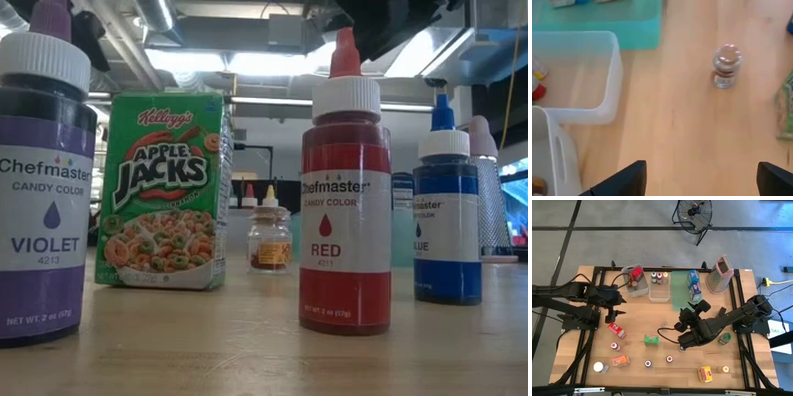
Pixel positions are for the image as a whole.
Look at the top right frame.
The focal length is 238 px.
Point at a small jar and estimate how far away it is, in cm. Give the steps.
Location: (726, 65)
Endpoints: (717, 86), (733, 45)
Size in pixels = sqrt((733 - 717)^2 + (86 - 45)^2) = 44 px
True size ≈ 6.5 cm
Depth = focal length * true size / size in pixels = 238 * 6.5 / 44 = 35.2 cm
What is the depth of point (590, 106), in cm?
37.4
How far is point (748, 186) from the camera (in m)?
0.32
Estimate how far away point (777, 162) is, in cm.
32.6
